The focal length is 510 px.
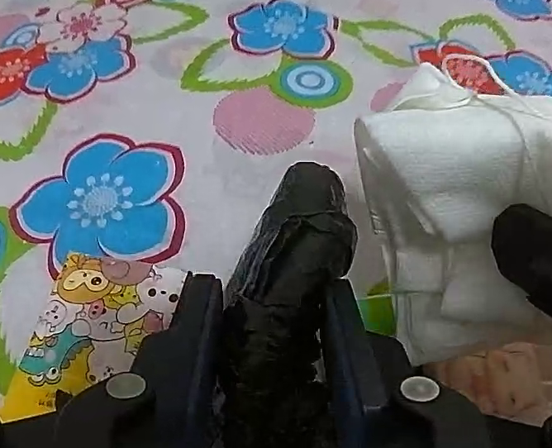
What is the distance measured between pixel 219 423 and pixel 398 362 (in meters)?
0.037

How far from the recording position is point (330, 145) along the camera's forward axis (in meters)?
0.249

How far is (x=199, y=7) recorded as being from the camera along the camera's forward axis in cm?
33.9

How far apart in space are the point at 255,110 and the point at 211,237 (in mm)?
86

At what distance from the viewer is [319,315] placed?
0.367ft

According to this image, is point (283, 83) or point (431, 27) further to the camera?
point (431, 27)

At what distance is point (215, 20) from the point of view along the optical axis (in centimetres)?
32.8

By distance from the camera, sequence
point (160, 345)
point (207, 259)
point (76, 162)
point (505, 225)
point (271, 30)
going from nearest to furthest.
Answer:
point (160, 345), point (505, 225), point (207, 259), point (76, 162), point (271, 30)

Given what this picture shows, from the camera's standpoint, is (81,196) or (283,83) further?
(283,83)

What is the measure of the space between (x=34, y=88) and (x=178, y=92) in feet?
0.309

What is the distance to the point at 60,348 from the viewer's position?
15.0 cm

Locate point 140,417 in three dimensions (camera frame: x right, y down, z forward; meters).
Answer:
(-0.021, 0.030, 0.073)

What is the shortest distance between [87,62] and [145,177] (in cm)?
11.7

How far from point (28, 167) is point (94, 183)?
4.2 cm

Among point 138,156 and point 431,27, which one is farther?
point 431,27

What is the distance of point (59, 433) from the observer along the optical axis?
0.064m

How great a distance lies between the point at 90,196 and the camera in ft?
0.742

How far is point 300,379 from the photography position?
0.103 meters

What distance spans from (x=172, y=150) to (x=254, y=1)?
0.164 metres

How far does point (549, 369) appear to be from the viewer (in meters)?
0.159

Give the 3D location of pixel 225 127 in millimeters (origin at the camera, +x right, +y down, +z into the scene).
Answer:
(-26, -49, 256)

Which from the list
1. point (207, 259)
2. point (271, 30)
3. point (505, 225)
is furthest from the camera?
point (271, 30)

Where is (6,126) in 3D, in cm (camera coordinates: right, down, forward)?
(-15.3, -5.1, 25.6)
